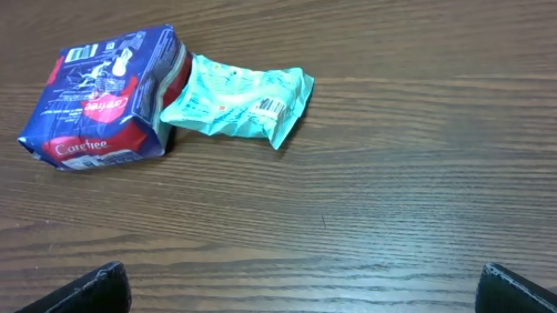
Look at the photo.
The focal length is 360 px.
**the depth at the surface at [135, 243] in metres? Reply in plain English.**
Around 0.303 meters.

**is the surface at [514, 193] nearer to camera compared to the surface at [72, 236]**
Yep

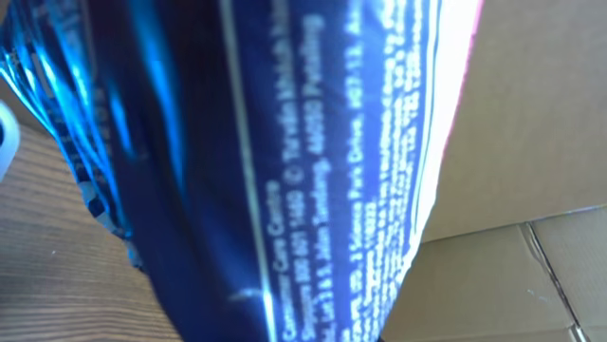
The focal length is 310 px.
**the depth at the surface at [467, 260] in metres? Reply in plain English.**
Around 0.717 meters.

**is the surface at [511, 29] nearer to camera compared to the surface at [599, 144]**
Yep

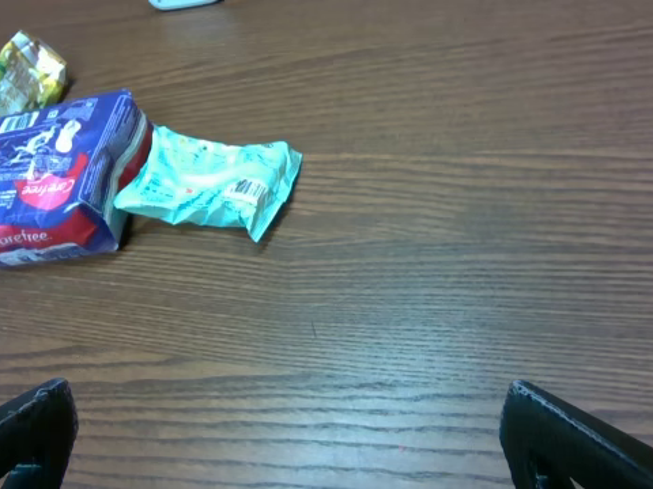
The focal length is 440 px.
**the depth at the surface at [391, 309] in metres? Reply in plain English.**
Around 0.268 meters.

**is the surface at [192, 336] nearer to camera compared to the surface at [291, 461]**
Nope

